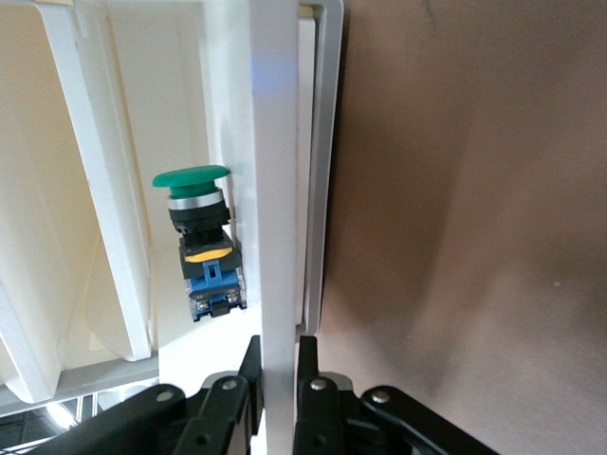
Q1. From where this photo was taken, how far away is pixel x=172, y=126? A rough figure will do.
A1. 16 inches

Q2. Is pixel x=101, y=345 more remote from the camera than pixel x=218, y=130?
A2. yes

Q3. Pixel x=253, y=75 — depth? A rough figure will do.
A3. 3 inches

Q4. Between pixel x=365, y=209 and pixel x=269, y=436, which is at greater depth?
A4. pixel x=365, y=209

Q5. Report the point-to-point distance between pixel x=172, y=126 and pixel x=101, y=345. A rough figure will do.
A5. 9 inches

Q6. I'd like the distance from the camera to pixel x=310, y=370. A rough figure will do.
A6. 5 inches

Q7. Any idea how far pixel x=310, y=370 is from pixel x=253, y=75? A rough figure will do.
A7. 4 inches

